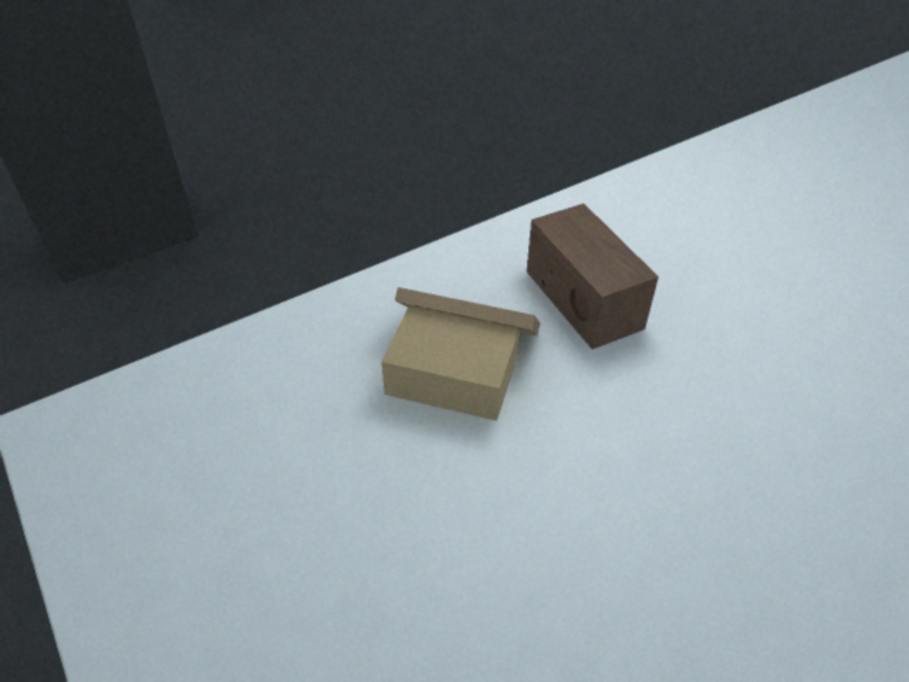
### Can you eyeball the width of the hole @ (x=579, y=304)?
~4 cm

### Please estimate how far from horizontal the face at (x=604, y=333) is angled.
~90°

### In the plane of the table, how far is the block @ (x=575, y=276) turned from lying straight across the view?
~64°

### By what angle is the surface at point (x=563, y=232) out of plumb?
~90°

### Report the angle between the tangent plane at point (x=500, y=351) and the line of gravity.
~90°

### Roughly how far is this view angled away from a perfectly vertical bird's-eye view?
~44°

